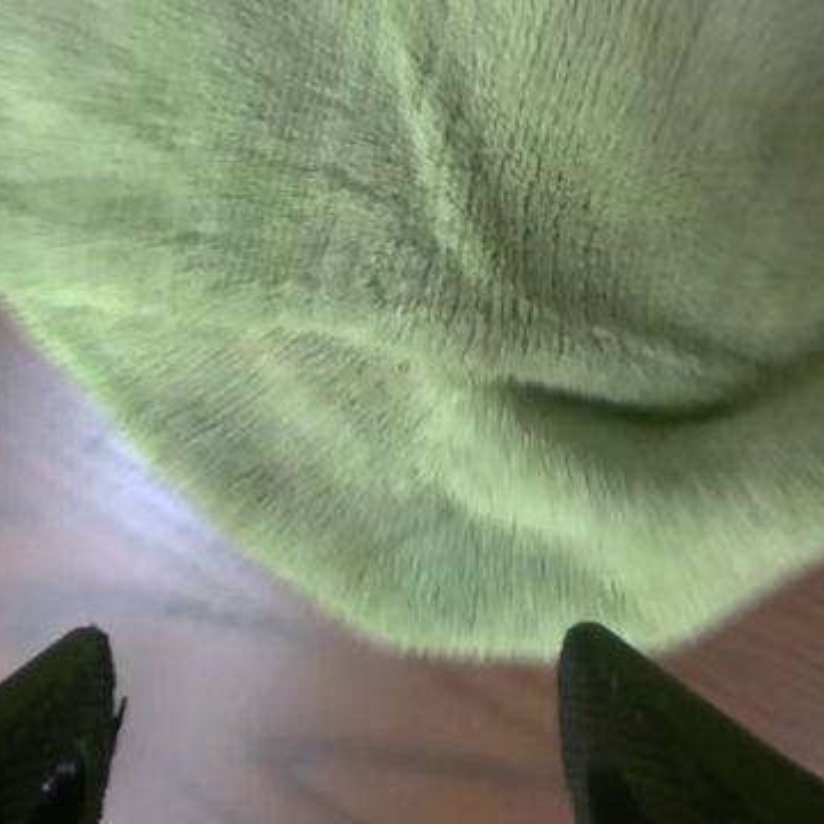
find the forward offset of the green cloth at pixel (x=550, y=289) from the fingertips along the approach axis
Still 9.0 cm.
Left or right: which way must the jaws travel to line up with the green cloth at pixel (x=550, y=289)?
Looks like right.
